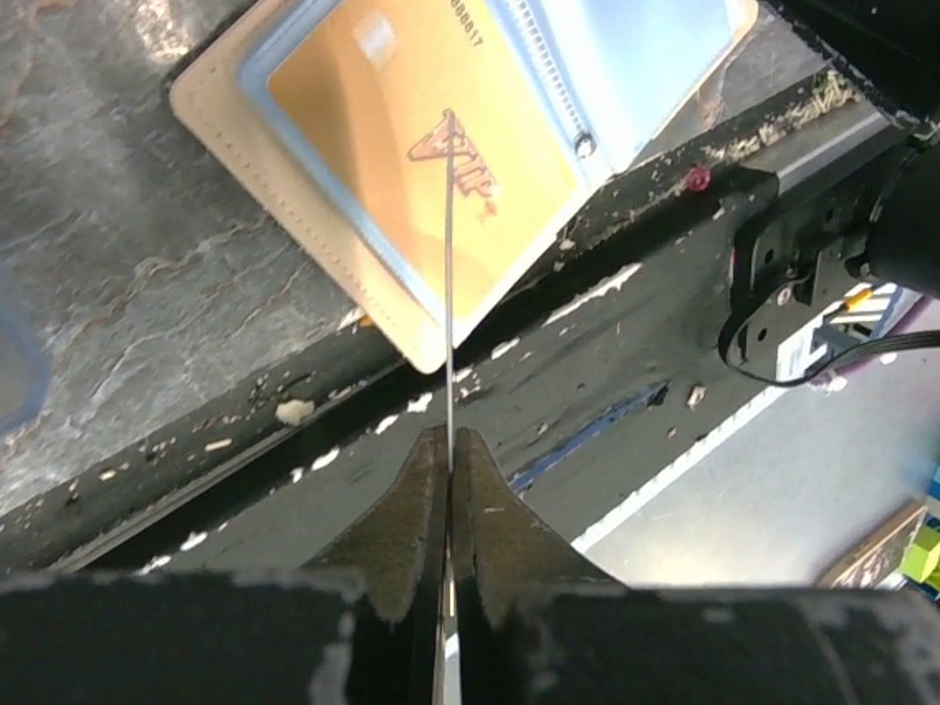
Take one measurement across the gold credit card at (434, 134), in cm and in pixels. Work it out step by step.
Physical size ≈ 5.6 cm
Endpoints: (351, 193), (525, 72)
Size in pixels = sqrt((525 - 351)^2 + (193 - 72)^2) = 212 px
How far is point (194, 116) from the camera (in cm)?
14.6
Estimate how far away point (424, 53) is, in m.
0.17
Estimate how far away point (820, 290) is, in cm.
31.2
